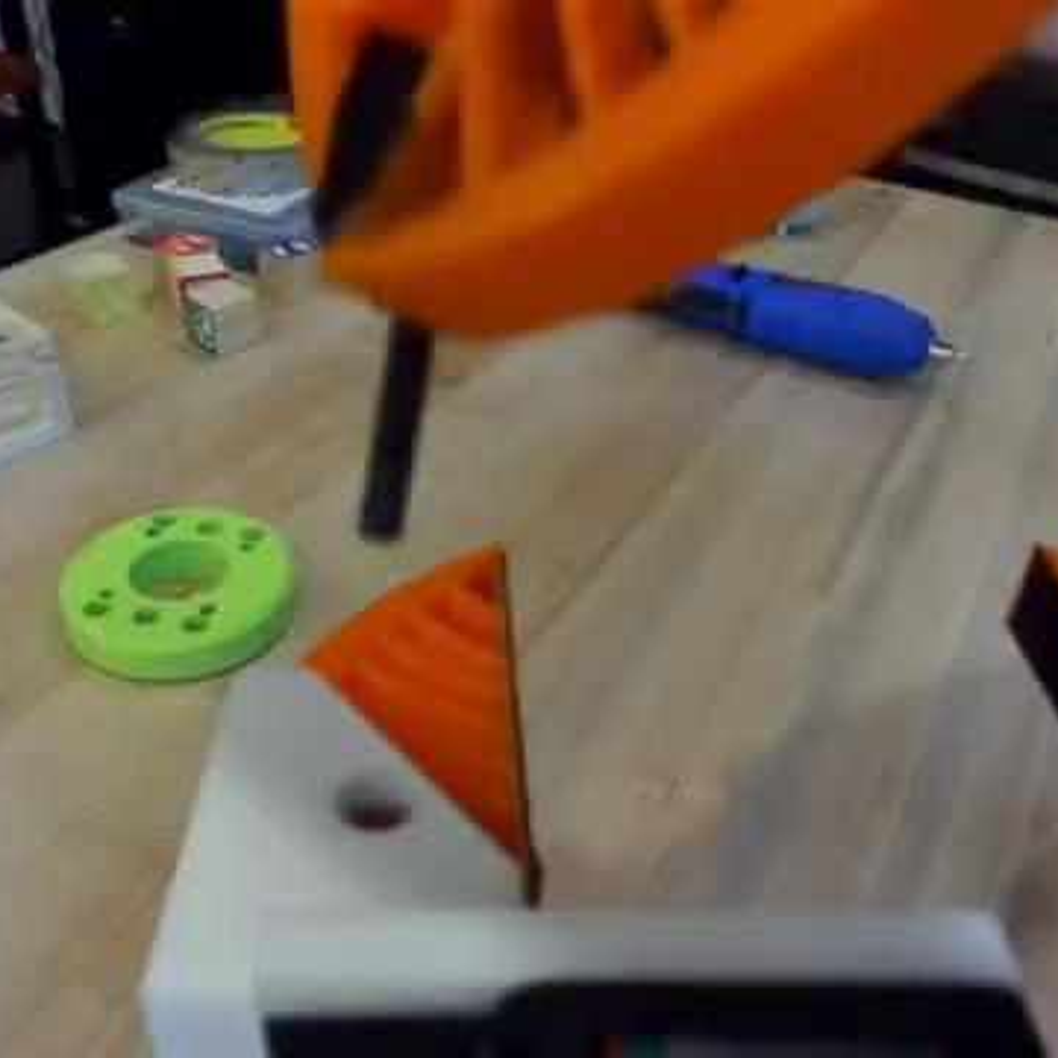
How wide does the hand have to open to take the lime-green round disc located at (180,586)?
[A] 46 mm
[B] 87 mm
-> [B] 87 mm
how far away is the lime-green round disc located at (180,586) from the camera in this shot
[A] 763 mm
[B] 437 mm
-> [B] 437 mm
